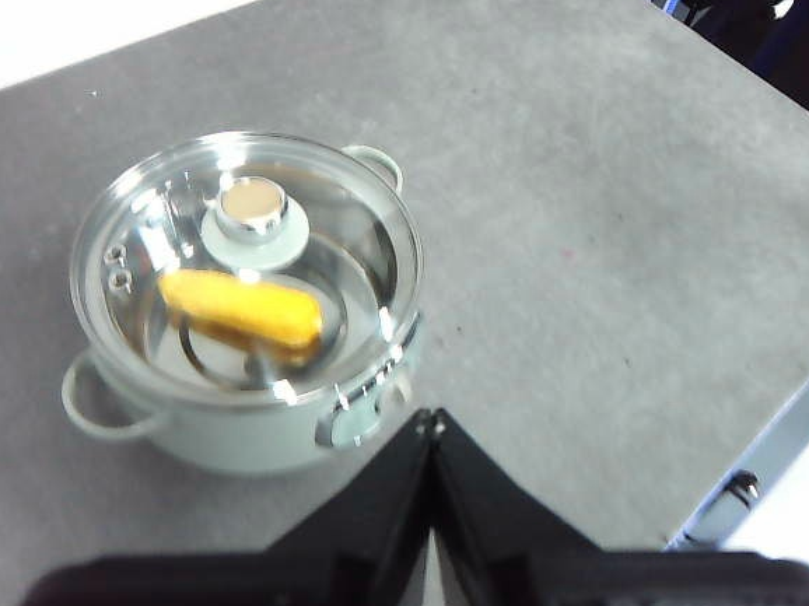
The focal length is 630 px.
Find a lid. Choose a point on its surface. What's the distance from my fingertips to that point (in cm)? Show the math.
Where the fingertips would meet: pixel (429, 430), depth ≈ 13.3 cm
Lid: pixel (282, 210), depth ≈ 42.2 cm
Forward = object depth − fingertip depth = 42.2 − 13.3 = 28.9 cm
Right of the fingertips ≈ -9.8 cm
Down from the fingertips ≈ -8.7 cm
Distance = √(forward² + right² + down²) = √(28.9² + (-9.8)² + (-8.7)²) = 31.7 cm
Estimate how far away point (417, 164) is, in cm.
72.3
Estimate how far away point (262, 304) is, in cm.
50.6
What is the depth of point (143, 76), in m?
0.73
